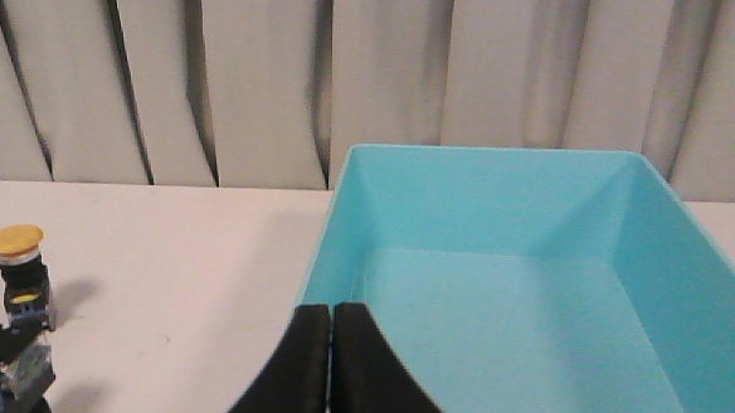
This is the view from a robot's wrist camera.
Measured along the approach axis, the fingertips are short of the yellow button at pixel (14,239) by 30.8 cm.
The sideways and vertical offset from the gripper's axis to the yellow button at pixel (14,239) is 22.5 cm left and 11.0 cm down.
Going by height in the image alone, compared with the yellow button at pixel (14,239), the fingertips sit lower.
